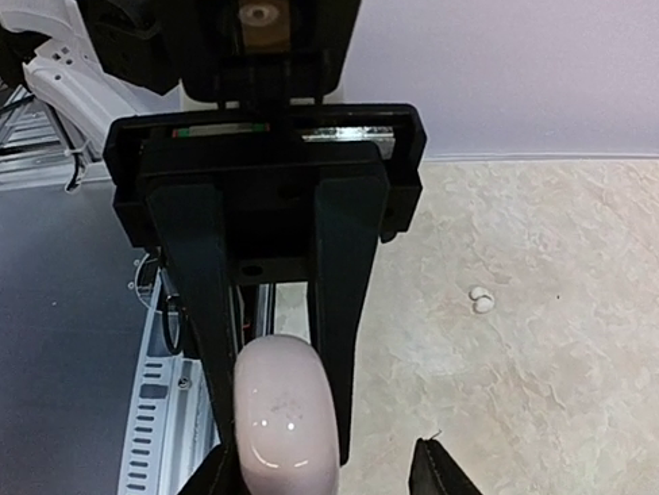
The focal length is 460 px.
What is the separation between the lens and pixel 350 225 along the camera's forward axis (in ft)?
0.392

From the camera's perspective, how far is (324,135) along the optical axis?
0.134 metres

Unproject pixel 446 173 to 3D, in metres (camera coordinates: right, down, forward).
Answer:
(0.145, -0.090, 0.555)

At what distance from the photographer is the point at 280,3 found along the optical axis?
0.070 m

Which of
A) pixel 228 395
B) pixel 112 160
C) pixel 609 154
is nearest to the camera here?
pixel 228 395

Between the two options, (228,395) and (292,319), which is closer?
(228,395)

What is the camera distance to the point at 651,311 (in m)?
0.420

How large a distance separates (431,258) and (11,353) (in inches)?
19.07

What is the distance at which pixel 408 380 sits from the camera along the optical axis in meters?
0.404

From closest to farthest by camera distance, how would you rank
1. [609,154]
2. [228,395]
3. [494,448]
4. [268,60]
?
[268,60]
[228,395]
[494,448]
[609,154]

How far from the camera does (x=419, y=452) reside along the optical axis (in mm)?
89

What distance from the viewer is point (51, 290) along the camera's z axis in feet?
1.570

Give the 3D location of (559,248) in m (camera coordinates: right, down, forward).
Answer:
(0.261, 0.003, 0.478)

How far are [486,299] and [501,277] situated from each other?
36mm

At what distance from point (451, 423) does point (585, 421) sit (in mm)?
131

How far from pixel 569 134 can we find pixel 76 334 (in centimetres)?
69.0

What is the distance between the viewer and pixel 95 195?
567 mm

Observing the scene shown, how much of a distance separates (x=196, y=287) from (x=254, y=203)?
3.2 cm

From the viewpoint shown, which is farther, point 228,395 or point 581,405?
point 581,405

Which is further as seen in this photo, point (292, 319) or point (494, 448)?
point (292, 319)

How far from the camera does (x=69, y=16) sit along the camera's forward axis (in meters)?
0.224

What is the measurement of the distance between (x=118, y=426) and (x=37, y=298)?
0.667ft

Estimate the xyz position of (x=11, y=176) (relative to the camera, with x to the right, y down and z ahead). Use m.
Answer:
(-0.511, -0.109, 0.612)
